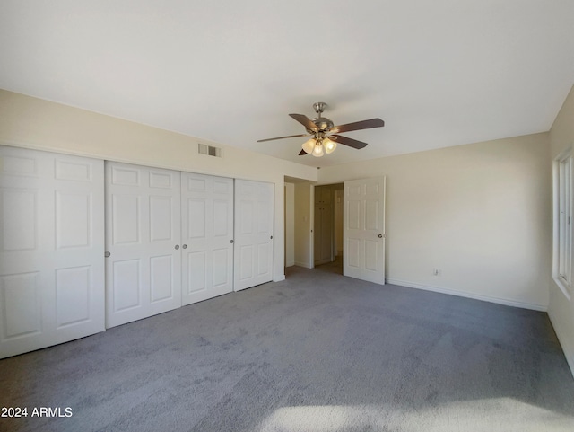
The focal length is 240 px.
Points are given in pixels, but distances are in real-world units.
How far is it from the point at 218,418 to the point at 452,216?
4.17 metres

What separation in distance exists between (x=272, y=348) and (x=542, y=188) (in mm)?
4088

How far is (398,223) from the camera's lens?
15.0ft

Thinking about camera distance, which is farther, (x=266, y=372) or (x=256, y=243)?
(x=256, y=243)

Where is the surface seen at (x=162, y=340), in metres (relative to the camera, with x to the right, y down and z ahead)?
(-1.31, 1.31, 2.57)

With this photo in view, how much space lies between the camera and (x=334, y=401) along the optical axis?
1742 millimetres

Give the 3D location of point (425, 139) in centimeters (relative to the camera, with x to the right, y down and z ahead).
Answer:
(208, -114, 366)

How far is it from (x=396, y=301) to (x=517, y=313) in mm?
1472

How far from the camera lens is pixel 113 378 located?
1977 mm

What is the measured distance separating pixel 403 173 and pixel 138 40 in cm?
425

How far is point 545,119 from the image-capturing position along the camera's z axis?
113 inches

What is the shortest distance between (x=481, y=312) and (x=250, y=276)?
346 centimetres

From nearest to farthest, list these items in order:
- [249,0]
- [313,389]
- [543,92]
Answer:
[249,0]
[313,389]
[543,92]

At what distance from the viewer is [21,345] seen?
231 centimetres

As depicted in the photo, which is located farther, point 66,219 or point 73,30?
point 66,219

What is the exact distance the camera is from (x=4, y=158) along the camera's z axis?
2.21 metres

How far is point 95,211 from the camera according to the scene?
2.67 m

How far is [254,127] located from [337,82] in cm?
137

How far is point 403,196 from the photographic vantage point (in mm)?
4496

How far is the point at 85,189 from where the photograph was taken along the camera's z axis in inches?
103

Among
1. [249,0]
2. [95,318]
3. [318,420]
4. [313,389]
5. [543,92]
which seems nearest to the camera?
[249,0]

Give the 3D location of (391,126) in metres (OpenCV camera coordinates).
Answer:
(1.33, -1.14, 3.10)

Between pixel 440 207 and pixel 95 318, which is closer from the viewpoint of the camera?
pixel 95 318
